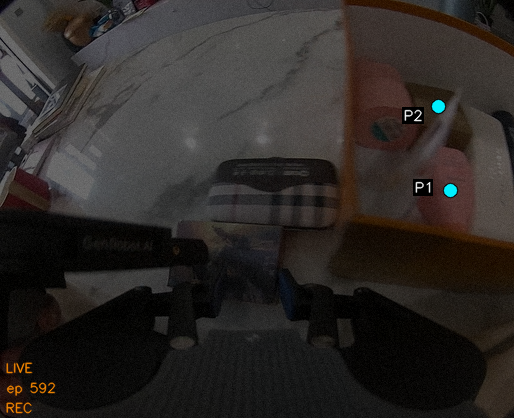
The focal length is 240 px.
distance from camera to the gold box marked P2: 14.0 cm.
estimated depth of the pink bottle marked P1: 12.3 cm.
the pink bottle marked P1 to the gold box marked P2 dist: 7.7 cm.
